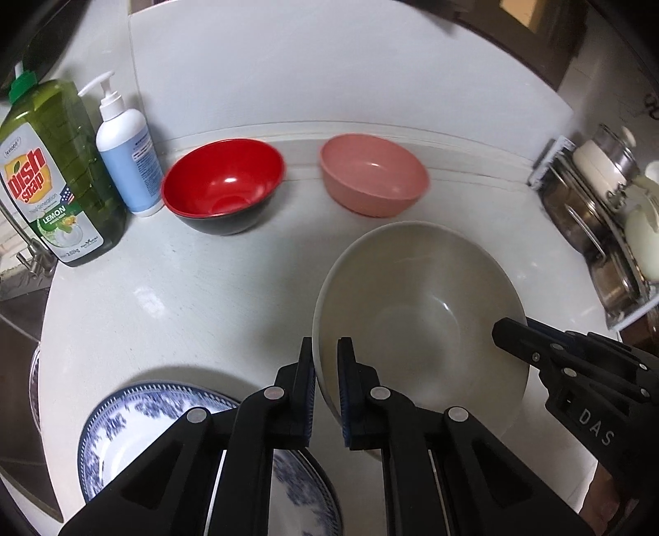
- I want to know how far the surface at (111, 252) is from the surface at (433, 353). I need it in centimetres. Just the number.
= 34.2
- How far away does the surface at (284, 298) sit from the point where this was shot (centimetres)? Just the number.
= 22.0
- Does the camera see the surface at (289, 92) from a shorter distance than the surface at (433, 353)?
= no
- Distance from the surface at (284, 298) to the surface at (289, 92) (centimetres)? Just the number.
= 23.4
